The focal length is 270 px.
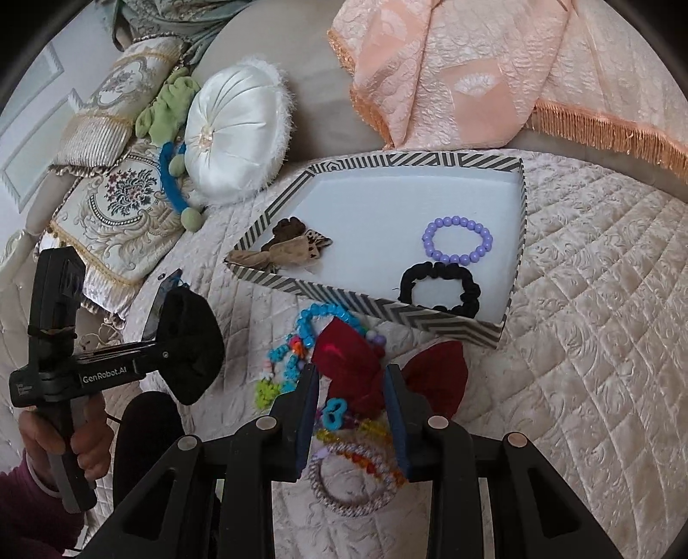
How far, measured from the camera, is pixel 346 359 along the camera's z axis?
0.178 meters

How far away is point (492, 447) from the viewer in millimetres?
66

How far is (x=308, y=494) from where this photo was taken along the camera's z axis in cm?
15.3

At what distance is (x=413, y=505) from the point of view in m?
0.126

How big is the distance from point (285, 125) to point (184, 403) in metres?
0.504

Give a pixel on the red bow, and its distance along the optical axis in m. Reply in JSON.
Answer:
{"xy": [357, 366], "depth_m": 0.175}

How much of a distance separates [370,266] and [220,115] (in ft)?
1.683

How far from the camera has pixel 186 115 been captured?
57.6 centimetres

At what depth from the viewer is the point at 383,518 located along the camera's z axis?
126 millimetres

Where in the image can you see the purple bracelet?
(458,239)

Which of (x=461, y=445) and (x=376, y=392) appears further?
(x=376, y=392)

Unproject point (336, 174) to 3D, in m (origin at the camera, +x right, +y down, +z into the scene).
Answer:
(-0.016, -0.212, 0.394)

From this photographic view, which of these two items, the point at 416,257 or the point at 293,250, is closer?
the point at 416,257

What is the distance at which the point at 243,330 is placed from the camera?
0.280 m

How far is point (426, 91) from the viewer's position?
0.309 m

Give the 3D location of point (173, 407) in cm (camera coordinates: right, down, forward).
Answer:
(-22.2, 13.1, 26.8)

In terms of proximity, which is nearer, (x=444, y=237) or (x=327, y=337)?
(x=327, y=337)

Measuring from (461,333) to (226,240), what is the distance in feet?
1.435

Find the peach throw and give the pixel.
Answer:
[473, 73]

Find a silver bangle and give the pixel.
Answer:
(353, 477)

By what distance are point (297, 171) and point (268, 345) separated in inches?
17.33
